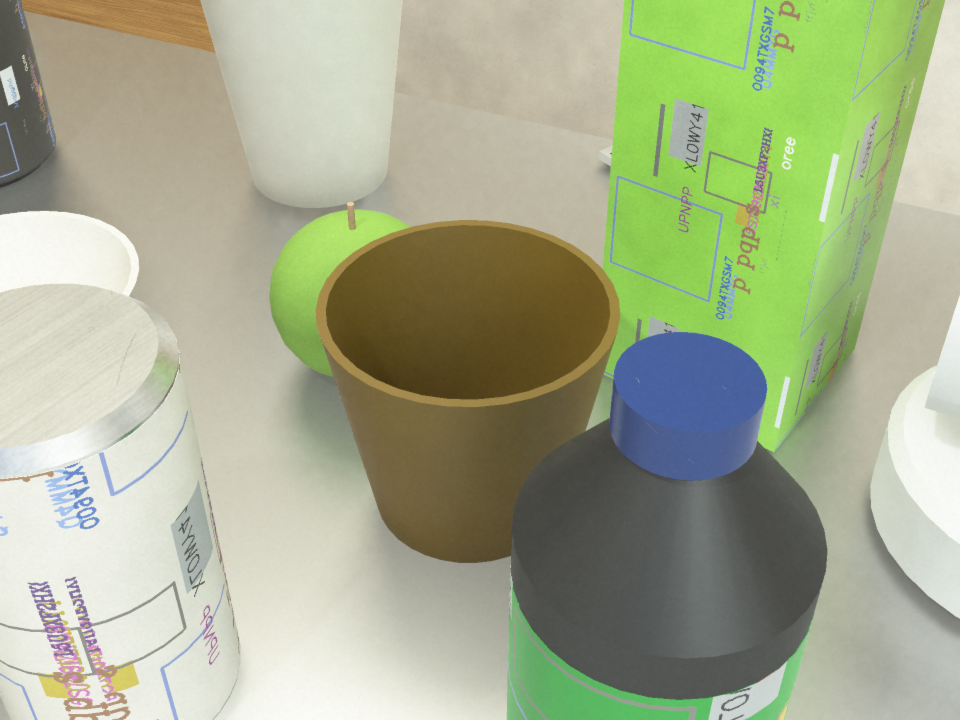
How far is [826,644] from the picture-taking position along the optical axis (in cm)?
36.4

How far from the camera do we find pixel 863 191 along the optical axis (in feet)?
1.27

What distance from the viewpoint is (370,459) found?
14.53 inches

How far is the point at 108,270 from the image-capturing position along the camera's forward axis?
48.9 centimetres

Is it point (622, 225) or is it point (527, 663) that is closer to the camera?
point (527, 663)

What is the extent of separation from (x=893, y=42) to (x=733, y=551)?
0.596 ft

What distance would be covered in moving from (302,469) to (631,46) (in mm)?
179

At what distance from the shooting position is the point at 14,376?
0.891 ft

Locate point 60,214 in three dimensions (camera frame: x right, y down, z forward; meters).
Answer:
(-0.173, -0.060, 0.501)

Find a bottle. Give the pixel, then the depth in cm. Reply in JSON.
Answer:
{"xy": [664, 552], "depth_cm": 24.0}

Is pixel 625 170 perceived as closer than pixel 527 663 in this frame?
No

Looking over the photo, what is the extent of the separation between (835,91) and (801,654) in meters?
0.16

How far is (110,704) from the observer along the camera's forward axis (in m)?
0.31

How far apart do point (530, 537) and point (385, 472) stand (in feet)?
0.37

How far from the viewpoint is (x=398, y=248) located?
390mm

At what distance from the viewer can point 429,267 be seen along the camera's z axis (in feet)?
1.30

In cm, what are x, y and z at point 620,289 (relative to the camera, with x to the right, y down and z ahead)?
(5.0, -2.5, 42.9)

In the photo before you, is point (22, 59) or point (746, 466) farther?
point (22, 59)
